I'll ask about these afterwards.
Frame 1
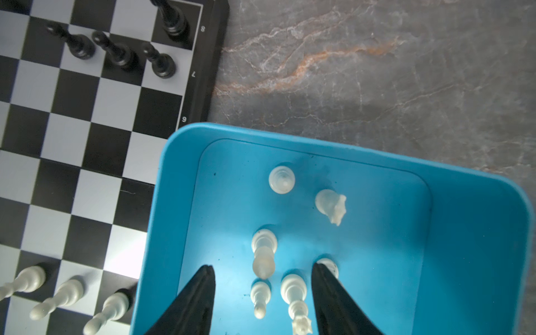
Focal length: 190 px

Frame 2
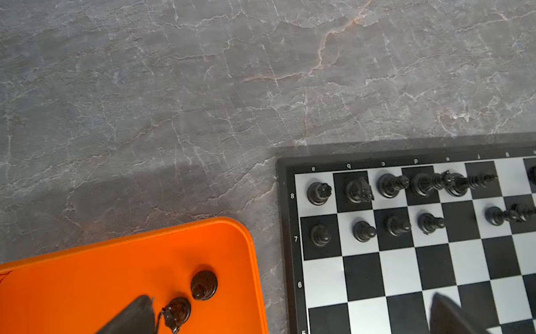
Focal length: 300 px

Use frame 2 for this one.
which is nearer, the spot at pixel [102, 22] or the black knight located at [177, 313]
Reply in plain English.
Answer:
It's the black knight located at [177, 313].
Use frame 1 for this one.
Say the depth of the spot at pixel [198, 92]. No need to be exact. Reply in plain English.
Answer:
Roughly 137 millimeters from the viewpoint.
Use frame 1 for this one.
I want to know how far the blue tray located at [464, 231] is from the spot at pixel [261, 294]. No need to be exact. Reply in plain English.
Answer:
roughly 138 millimeters
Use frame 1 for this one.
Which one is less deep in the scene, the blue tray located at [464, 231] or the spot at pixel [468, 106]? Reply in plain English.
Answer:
The blue tray located at [464, 231] is in front.
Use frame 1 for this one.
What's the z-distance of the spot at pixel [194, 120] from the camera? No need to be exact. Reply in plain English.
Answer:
Maybe 137 millimeters.
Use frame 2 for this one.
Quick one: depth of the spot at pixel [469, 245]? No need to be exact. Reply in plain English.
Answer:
Estimated at 246 millimeters.
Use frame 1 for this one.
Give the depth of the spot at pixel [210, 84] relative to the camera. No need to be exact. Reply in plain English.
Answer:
It's roughly 145 millimeters from the lens.
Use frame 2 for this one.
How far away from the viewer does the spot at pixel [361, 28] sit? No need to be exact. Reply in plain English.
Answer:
It's 294 millimeters away.
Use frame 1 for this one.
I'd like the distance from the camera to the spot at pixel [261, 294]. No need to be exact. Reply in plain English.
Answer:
Looks like 138 millimeters.
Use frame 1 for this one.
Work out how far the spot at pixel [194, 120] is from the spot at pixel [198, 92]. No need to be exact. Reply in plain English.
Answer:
Approximately 20 millimeters.
